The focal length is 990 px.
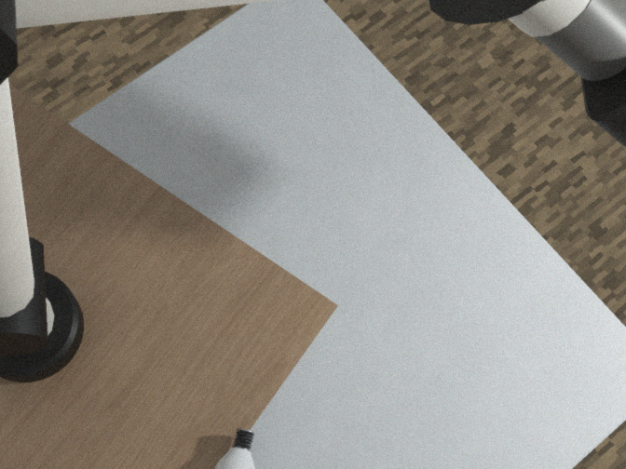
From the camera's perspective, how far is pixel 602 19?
22.33 inches

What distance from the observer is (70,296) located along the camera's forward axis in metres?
0.867

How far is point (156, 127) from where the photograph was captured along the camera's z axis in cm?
96.2

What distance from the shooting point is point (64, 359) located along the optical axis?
86.2 cm

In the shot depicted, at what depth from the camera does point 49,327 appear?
846 mm

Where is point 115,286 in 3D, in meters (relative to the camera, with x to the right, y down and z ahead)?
(-0.181, 0.047, 0.906)

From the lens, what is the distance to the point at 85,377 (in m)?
0.877

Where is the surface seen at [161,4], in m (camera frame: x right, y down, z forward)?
(-0.065, -0.100, 0.428)

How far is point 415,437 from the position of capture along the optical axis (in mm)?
871

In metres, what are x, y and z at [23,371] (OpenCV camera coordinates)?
(-0.246, 0.117, 0.842)

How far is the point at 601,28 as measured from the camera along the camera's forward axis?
1.870ft

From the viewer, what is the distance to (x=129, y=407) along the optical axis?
0.870 metres
